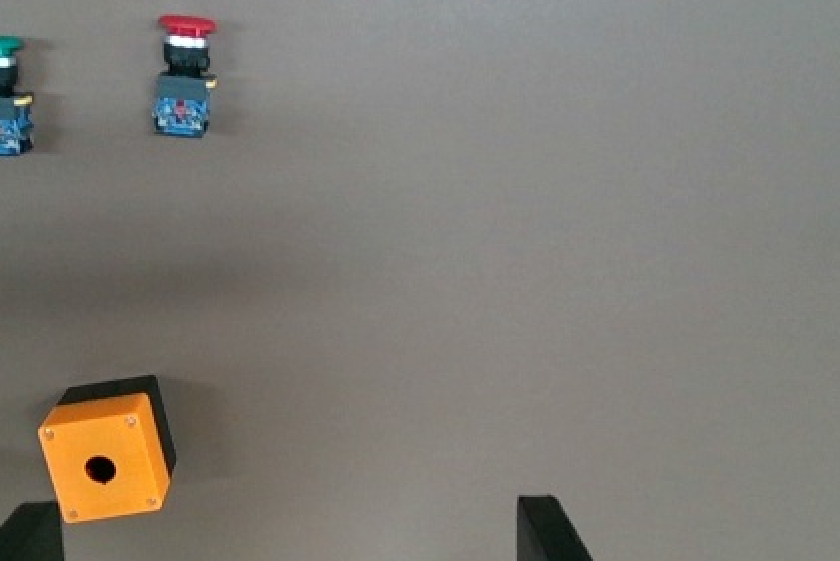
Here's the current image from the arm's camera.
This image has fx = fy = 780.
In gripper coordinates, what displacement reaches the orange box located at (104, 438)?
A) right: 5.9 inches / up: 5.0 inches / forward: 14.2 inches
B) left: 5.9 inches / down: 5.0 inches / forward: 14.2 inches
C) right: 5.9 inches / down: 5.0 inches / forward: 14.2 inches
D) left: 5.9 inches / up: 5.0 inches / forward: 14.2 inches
B
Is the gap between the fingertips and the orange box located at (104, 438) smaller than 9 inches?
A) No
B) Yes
A
